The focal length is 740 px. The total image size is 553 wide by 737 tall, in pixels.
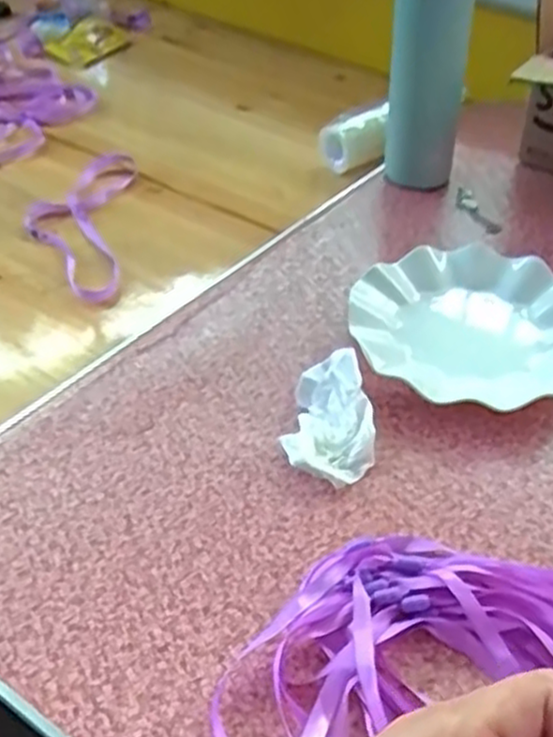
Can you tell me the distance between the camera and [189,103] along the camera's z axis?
0.887m

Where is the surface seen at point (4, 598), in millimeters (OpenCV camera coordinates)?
(-149, 128, 419)

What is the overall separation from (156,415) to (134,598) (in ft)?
0.465

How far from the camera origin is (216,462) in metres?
0.485

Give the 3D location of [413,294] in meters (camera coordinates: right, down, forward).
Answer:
(0.109, -0.057, 0.588)

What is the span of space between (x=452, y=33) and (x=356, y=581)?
1.579 feet

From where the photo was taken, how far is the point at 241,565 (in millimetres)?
426

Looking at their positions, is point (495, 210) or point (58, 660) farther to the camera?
point (495, 210)

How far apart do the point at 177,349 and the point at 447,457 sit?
21.6cm

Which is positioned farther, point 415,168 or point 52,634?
point 415,168

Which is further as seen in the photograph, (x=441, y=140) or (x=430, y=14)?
(x=441, y=140)

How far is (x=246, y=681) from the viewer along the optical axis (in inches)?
14.61

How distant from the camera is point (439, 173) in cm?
72.7

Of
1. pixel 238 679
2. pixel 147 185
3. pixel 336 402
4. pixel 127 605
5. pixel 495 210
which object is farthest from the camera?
pixel 147 185

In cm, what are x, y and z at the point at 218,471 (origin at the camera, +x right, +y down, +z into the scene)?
(-3.6, 6.7, 47.9)

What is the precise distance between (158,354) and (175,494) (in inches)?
5.13

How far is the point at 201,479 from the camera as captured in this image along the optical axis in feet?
1.559

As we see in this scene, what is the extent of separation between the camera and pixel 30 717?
36.8 cm

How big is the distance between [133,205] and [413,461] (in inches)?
17.12

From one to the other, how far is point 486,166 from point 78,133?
0.441m

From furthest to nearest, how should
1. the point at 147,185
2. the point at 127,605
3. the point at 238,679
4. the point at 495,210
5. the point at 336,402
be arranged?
the point at 147,185 → the point at 495,210 → the point at 336,402 → the point at 127,605 → the point at 238,679

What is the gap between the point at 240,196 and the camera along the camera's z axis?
2.580 ft

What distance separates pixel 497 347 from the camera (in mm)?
539
